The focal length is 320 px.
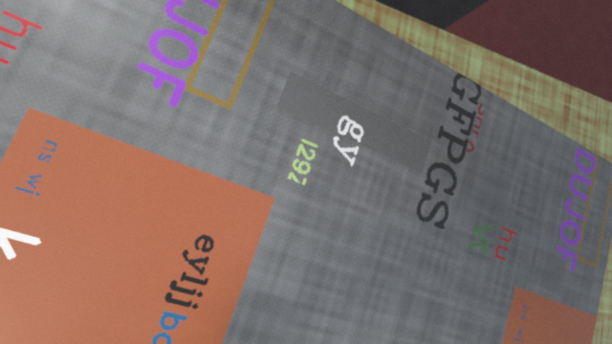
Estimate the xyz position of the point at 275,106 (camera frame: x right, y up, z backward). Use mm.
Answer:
(-14, 30, -147)

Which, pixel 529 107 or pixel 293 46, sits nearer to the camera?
pixel 293 46

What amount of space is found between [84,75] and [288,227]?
0.10 metres

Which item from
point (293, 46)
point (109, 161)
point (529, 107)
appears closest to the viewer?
point (109, 161)

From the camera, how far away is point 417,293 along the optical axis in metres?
0.17

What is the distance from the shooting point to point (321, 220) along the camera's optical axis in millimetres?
151

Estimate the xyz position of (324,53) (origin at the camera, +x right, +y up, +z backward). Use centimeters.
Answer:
(0.9, 5.7, -15.6)

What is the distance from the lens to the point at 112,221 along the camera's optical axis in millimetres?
124

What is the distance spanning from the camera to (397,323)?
0.529ft

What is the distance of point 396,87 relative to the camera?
168mm

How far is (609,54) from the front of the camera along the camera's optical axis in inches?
60.23

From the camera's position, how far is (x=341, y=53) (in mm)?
159

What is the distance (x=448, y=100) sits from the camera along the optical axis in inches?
7.03

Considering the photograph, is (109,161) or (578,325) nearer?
(109,161)

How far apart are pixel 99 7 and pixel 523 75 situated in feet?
0.74

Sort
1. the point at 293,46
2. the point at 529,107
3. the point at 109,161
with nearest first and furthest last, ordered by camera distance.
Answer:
the point at 109,161 < the point at 293,46 < the point at 529,107

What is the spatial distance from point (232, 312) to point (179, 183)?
5.9 cm

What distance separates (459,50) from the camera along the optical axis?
183 millimetres

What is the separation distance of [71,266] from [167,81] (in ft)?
0.26

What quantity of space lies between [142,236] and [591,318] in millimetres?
268

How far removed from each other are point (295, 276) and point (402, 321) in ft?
0.20

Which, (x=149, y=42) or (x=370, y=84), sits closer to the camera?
(x=149, y=42)

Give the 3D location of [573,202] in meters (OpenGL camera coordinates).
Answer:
(0.171, -0.019, -0.206)
